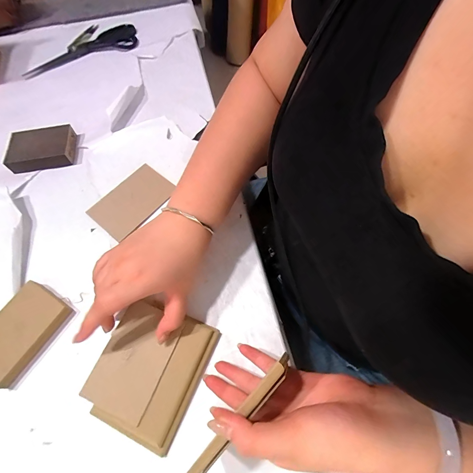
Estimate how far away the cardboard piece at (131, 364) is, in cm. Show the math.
Opposite edges: (162, 310), (105, 413)
Actual size parallel to the image plane ≈ 13.3 cm
Size in the image = sqrt((162 - 105)^2 + (413 - 310)^2) = 118 px
Focal length ≈ 290 px
Distance from the camera = focal length * actual size / size in the image = 290 * 13.3 / 118 = 32.7 cm
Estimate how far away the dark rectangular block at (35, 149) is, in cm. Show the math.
Opposite edges: (5, 154), (77, 143)
Actual size parallel to the image plane ≈ 12.1 cm
Size in the image = sqrt((77 - 5)^2 + (154 - 143)^2) = 73 px
Distance from the camera = focal length * actual size / size in the image = 290 * 12.1 / 73 = 48.1 cm
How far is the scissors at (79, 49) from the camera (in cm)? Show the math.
Opposite edges: (22, 74), (138, 42)
Actual size parallel to the image plane ≈ 25.5 cm
Size in the image = sqrt((138 - 22)^2 + (74 - 42)^2) = 120 px
Distance from the camera = focal length * actual size / size in the image = 290 * 25.5 / 120 = 61.6 cm
